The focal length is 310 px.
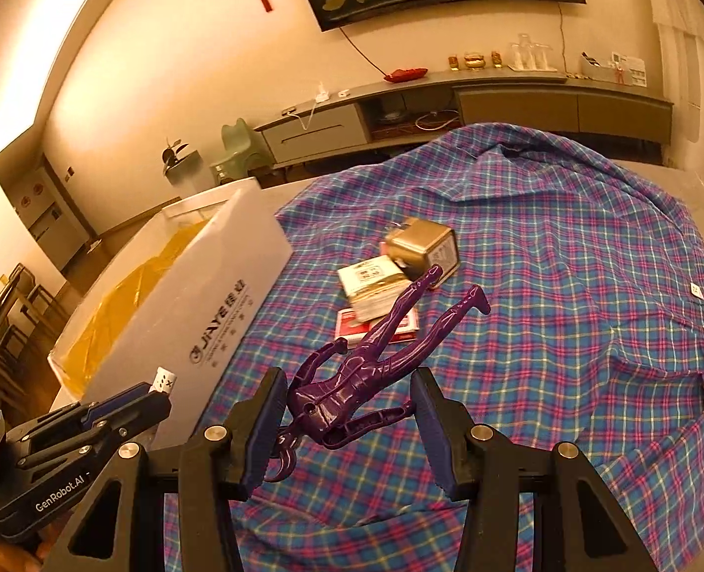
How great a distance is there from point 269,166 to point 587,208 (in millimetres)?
2158

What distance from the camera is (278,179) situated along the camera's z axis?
6.564 feet

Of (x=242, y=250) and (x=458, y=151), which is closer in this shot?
(x=242, y=250)

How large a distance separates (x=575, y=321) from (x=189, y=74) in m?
2.550

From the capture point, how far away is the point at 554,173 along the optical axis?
13.39 inches

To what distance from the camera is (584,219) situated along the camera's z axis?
270 millimetres

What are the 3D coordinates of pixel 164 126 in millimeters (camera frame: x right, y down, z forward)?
(-1625, -1403, 2030)

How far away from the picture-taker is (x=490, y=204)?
332 mm

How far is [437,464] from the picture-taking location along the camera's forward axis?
7.4 cm

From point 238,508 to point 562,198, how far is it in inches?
17.74

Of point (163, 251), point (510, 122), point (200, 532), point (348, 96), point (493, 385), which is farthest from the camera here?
point (348, 96)

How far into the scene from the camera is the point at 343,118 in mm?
1386

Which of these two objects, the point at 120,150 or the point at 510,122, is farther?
the point at 120,150

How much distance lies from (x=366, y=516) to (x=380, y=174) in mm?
425

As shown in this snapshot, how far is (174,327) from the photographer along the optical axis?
236 mm

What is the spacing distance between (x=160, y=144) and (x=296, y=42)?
1.650 metres

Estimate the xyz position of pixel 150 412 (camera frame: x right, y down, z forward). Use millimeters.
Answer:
(-118, 73, 139)

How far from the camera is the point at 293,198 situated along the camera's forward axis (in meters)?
0.543

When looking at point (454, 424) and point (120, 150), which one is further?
point (120, 150)

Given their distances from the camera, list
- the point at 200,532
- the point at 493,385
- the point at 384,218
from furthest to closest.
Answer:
1. the point at 384,218
2. the point at 493,385
3. the point at 200,532

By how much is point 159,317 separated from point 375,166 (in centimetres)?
35.6

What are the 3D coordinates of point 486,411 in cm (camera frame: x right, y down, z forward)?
(9.3, 8.6, 18.4)

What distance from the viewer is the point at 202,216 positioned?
1.332 feet
